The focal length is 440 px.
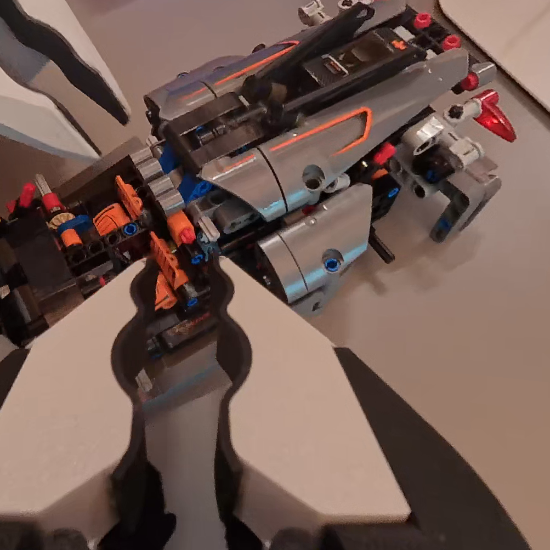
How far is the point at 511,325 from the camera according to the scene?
0.204 meters

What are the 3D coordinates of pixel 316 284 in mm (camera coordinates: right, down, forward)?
(12, 4, 165)

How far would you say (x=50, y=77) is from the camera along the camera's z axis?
25.6 centimetres

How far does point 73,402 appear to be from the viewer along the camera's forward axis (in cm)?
7.3

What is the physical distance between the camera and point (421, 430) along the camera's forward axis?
0.082 meters

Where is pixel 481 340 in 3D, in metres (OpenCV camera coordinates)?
(0.079, 0.028, 0.200)

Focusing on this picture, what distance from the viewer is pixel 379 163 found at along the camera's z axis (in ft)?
0.584

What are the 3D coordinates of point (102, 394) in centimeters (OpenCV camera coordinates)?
(-3.2, 2.2, 7.6)

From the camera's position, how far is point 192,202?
0.526ft

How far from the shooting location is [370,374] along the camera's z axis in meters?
0.093

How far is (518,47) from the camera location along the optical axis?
0.269 metres

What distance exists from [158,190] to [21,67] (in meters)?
0.100

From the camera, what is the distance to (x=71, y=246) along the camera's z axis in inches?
6.30
